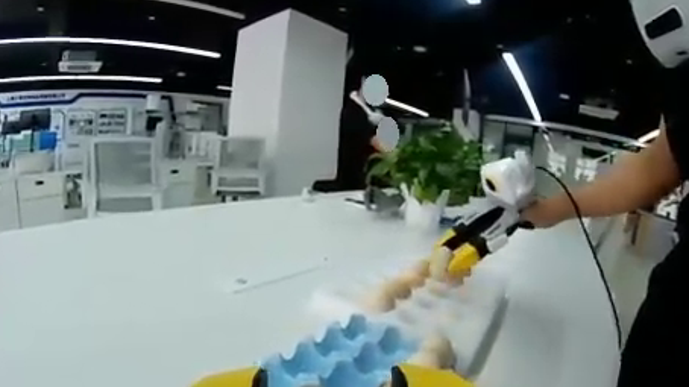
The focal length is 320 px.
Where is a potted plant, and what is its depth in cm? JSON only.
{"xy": [436, 167], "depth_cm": 90.1}
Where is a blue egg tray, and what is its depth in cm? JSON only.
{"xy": [348, 361], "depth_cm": 28.6}
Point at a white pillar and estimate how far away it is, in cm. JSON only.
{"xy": [290, 55], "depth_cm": 318.3}
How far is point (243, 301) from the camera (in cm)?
45.8
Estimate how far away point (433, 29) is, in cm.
339.3
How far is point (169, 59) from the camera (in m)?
5.11
